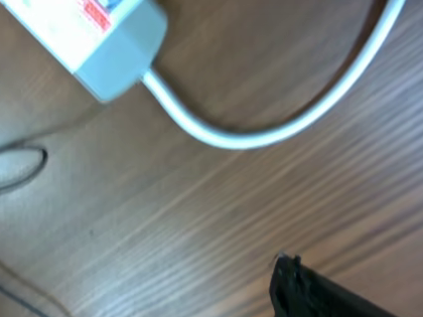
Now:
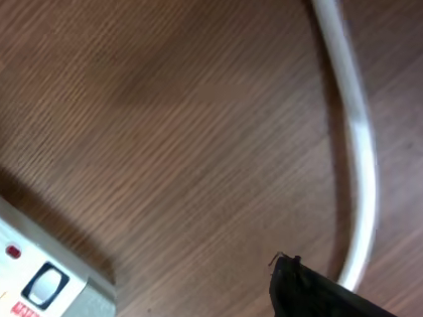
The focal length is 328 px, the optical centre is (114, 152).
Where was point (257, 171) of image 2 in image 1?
out of view
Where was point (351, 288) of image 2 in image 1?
[386, 36]
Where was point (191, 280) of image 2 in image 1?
[234, 20]
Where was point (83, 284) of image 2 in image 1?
out of view
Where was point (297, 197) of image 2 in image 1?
out of view
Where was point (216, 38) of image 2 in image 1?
out of view
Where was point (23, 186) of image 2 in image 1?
out of view
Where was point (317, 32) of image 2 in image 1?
out of view
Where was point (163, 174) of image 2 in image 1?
out of view
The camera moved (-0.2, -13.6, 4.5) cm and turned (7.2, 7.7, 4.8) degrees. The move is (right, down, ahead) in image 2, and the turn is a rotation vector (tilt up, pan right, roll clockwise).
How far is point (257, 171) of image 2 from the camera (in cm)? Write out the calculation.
Same point in image 1: out of view, so can't triangulate
Estimated depth ≈ 17.0 cm
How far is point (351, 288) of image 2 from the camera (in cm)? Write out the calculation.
Same point in image 1: (386, 36)
Lens distortion: small
With the camera's turn undone = (386, 36) rotated by (-7.2, -7.7, -4.8) degrees = (303, 71)
Parallax in y = 71 − 288 = -217 px
Pixels from centre = 71 − 152 = -81 px
Depth = (focal length × move down − pixels from centre × move ahead) / parallax = (328 × (-13.6) − (-81) × 4.5) / (-217) = (-4460.8 − (-364.5)) / (-217) = -4096.3 / (-217) = 18.9 cm
